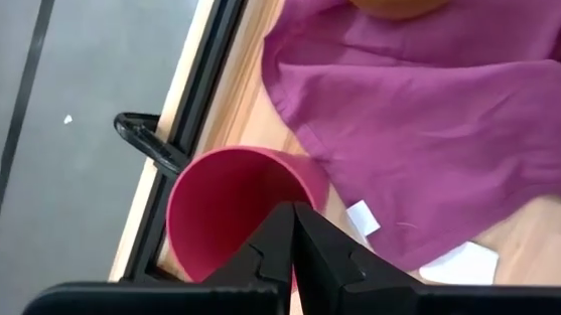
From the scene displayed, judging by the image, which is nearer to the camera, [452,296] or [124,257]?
[452,296]

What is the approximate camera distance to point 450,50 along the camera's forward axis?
0.733ft

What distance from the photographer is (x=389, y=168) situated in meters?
0.245

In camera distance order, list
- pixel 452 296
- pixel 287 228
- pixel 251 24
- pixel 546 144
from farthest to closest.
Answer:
pixel 251 24 > pixel 546 144 > pixel 287 228 > pixel 452 296

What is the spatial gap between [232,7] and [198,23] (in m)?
0.035

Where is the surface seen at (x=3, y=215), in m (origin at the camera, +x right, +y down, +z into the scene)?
(-1.339, 0.282, 1.502)

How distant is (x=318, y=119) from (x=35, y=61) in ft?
5.576

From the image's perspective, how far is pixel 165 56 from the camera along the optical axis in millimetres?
1261

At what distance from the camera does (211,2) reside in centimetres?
27.3

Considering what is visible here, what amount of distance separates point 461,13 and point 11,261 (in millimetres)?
1985

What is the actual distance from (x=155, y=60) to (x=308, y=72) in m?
1.191

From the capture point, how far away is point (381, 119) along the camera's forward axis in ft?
0.785

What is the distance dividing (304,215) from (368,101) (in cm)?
16.8

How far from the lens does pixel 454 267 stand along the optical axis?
0.242 m

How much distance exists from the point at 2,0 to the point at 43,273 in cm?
129.8

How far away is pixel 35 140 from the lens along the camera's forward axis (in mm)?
1446

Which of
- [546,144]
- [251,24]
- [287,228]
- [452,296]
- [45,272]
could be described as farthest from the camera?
[45,272]

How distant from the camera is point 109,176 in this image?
134.0cm

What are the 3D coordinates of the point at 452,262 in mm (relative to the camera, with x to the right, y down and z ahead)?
(126, 77, 242)

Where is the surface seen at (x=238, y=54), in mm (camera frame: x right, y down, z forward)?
(-36, -86, 272)

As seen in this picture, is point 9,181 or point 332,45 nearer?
point 332,45

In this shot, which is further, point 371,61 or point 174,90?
point 174,90

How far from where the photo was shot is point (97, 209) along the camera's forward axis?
1.357 m
